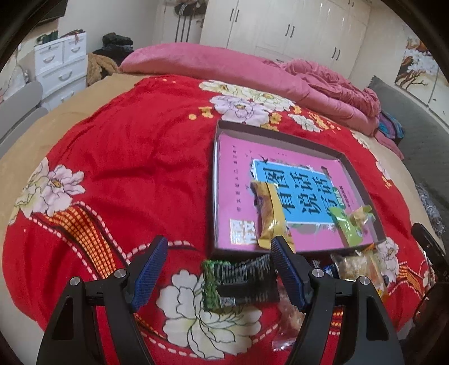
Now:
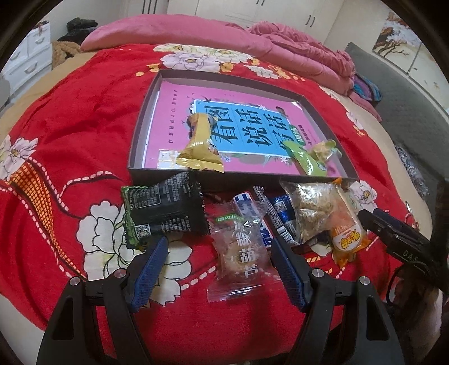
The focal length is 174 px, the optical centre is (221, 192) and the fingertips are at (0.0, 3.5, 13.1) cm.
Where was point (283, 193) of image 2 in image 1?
[332, 263]
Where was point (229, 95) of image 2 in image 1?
[282, 154]
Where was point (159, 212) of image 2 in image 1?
[245, 288]
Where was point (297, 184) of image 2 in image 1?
[343, 258]
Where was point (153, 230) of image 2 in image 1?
[237, 302]
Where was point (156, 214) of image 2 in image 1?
[242, 290]
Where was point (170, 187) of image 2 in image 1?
[256, 269]
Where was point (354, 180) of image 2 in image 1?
[382, 241]
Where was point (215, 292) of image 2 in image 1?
[279, 343]
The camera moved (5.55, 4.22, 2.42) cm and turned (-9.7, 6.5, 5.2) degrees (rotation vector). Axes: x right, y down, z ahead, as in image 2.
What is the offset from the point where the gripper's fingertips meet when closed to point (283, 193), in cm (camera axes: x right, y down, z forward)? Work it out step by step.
In image 1: (332, 263)
Lens distortion: too large to triangulate
Depth by eye ~ 16.9 cm
Right of the camera ~ 6.3 cm
Down from the camera ~ 0.1 cm
Offset = (right, down, depth) - fingertips = (6.3, 0.1, 16.9) - (0.0, 3.5, 13.1) = (6.3, -3.4, 3.8) cm
Would the fingertips close on that exact spot? no
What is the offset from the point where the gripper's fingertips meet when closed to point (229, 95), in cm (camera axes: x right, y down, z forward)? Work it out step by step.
In image 1: (282, 154)
Lens distortion: too large to triangulate
Depth by eye ~ 27.4 cm
Right of the camera ~ 1.5 cm
Down from the camera ~ -17.3 cm
Offset = (right, down, depth) - fingertips = (1.5, -17.3, 27.4) - (0.0, 3.5, 13.1) = (1.5, -20.8, 14.3) cm
Would the fingertips close on that exact spot? no
